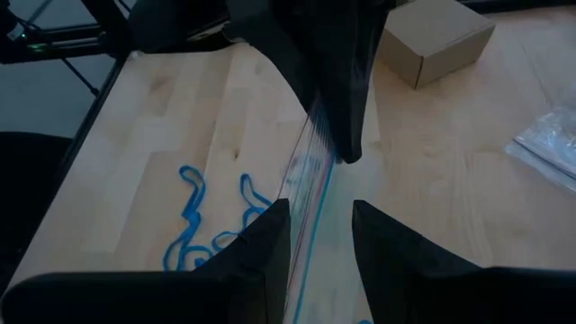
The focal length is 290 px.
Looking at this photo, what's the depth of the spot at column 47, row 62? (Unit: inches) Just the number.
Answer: 22.2
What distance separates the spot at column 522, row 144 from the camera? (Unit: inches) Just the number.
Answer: 12.4
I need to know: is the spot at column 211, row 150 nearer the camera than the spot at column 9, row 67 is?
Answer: Yep
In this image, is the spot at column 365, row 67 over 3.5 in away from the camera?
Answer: Yep
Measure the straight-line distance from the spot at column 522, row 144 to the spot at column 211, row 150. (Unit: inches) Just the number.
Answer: 14.3
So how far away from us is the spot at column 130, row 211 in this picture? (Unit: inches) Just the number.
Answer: 13.8
